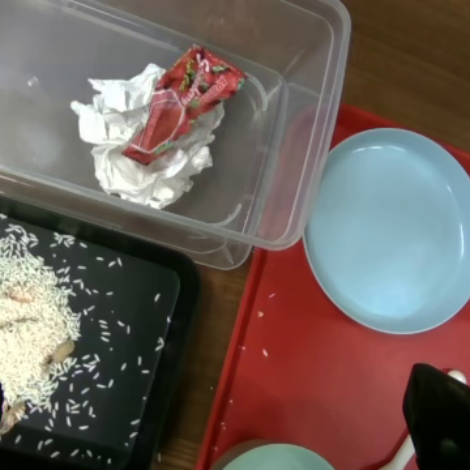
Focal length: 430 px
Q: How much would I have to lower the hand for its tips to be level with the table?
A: Roughly 25.3 cm.
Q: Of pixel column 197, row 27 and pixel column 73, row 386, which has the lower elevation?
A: Pixel column 73, row 386.
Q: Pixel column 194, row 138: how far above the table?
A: Roughly 3.6 cm.
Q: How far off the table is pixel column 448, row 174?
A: Roughly 1.6 cm.
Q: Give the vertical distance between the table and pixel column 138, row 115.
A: Roughly 4.0 cm.
